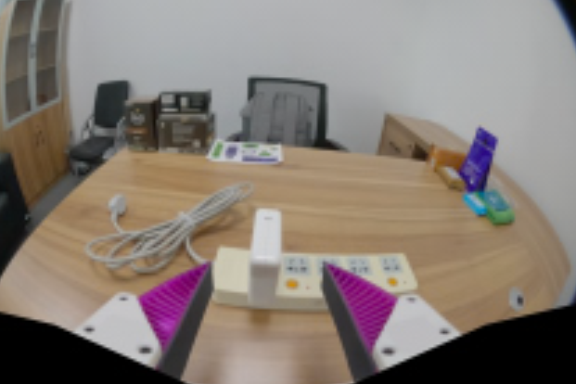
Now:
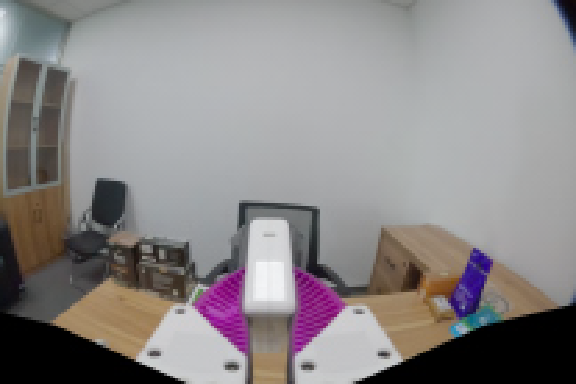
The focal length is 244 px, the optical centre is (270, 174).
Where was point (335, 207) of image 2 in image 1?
[340, 92]
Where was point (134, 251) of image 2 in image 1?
[154, 107]
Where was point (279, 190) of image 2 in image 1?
[285, 73]
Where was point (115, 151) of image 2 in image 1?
[116, 53]
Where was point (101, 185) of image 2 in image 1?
[103, 88]
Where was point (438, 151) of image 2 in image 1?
[441, 54]
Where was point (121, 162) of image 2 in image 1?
[122, 62]
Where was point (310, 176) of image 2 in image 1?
[315, 61]
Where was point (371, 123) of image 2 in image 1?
[376, 18]
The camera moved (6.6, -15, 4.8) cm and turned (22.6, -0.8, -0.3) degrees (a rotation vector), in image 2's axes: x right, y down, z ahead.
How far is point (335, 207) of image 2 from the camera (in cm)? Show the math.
Same point in image 1: (340, 92)
Lens distortion: too large to triangulate
Depth by eye ≈ 172.6 cm
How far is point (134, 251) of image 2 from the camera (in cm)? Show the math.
Same point in image 1: (154, 107)
Lens distortion: too large to triangulate
Depth by eye ≈ 55.8 cm
